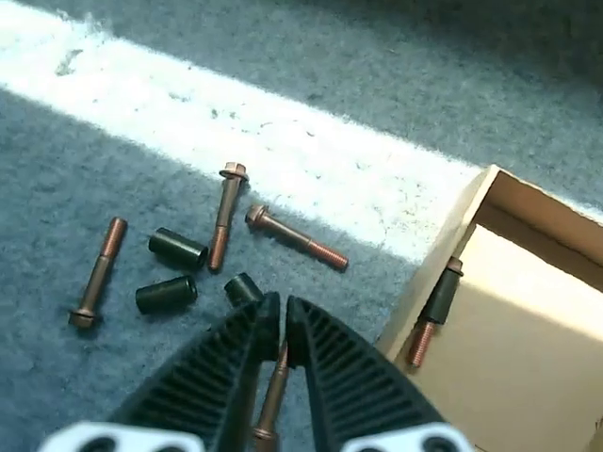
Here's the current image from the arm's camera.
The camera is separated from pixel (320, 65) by 12.8 inches.
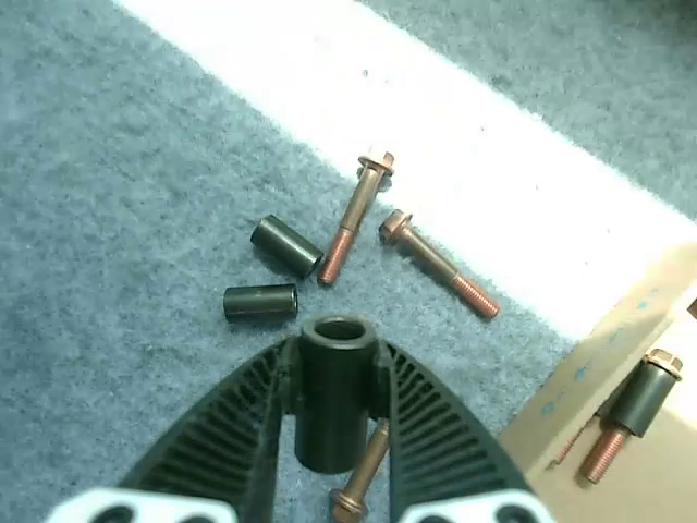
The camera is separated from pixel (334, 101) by 10.5 inches.
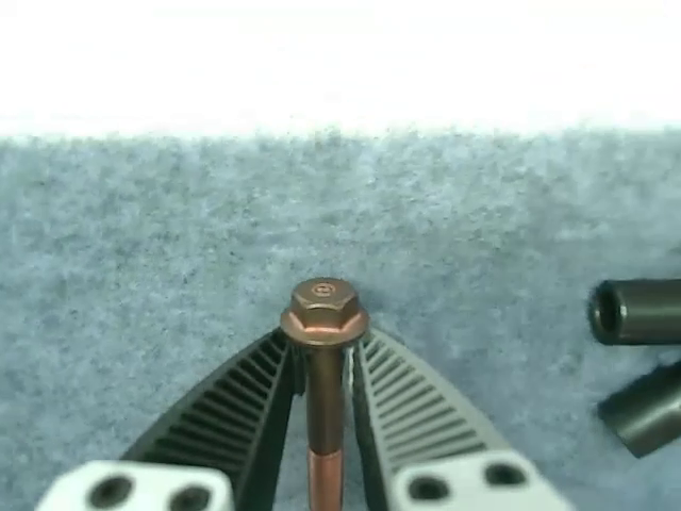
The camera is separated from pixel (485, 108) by 4.6 inches.
